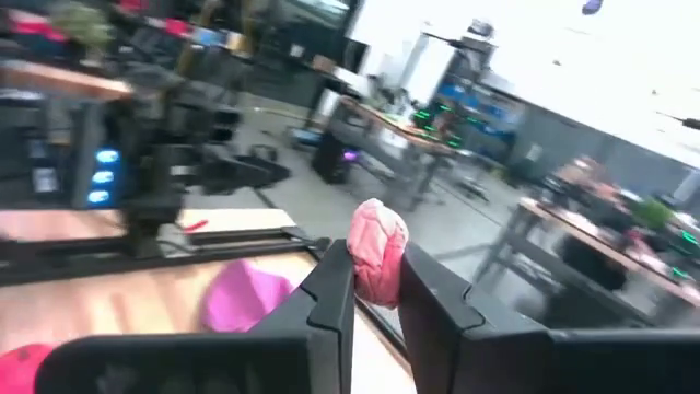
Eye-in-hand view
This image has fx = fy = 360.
viewer distance to the surface at 383,158	4.04 m
the surface at 403,145 depth value	4.12 m
the surface at 631,208 observed depth	2.21 m
